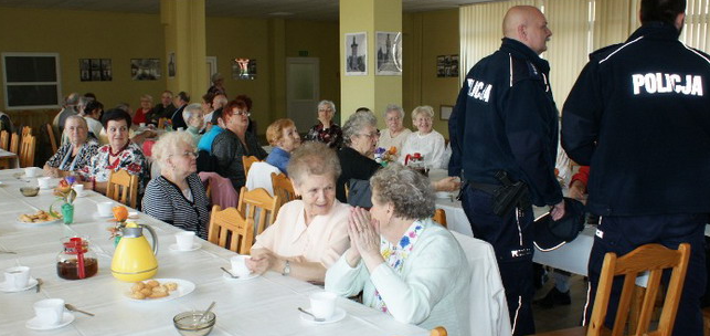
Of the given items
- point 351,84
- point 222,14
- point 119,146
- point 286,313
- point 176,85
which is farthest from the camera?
point 222,14

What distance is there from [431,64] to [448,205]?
459 inches

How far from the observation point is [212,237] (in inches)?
125

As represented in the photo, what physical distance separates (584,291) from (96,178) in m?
3.58

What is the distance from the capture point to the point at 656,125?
99.3 inches

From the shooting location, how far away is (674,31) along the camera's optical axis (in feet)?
8.53

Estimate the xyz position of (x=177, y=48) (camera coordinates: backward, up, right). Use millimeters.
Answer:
(-11717, 2078, -3082)

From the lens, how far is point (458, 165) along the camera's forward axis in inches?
134

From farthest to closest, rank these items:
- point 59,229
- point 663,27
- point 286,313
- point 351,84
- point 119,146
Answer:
point 351,84, point 119,146, point 59,229, point 663,27, point 286,313

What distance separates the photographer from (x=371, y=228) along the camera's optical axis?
2085mm

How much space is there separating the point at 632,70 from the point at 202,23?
10.1 meters

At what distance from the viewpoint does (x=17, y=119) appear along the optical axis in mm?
13277

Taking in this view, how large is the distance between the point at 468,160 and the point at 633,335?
41.1 inches

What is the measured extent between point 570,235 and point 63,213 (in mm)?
2482

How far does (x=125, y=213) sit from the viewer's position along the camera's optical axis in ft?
9.27

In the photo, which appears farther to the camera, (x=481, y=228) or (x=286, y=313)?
(x=481, y=228)

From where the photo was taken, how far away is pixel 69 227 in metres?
3.39

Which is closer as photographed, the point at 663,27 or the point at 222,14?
the point at 663,27

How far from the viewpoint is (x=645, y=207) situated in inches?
100.0

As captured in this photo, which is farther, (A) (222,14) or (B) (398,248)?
(A) (222,14)

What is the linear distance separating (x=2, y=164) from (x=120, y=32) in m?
7.80

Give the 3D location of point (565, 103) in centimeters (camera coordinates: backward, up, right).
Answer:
(-274, 26, 86)

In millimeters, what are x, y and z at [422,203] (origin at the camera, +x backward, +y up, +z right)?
(-2216, -118, 222)
